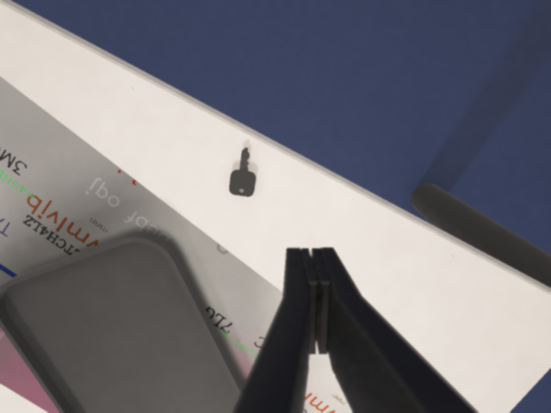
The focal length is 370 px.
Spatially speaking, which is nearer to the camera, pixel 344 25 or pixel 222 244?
pixel 222 244

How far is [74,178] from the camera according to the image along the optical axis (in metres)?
0.30

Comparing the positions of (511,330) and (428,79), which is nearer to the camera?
(511,330)

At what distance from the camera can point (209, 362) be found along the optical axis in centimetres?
34.8

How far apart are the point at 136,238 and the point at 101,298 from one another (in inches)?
2.99

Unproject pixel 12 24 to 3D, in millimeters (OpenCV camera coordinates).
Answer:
(-192, -133, 268)

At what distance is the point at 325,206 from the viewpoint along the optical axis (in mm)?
303

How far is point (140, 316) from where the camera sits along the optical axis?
0.33m

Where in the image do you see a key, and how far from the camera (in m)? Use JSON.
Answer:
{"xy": [243, 177], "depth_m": 0.294}

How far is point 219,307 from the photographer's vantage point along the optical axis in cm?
33.3

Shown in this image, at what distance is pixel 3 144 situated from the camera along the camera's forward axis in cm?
29.4

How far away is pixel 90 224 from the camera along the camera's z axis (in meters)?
0.31

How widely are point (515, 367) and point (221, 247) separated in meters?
0.30

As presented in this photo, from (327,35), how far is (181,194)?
2.615 ft

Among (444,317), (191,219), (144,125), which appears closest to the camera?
(144,125)

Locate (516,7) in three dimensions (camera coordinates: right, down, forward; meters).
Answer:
(0.598, -0.496, 0.911)

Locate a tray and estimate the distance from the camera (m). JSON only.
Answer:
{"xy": [119, 332], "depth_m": 0.340}

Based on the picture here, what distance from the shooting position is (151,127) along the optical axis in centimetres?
28.7

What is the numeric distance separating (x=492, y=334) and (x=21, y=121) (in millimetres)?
441
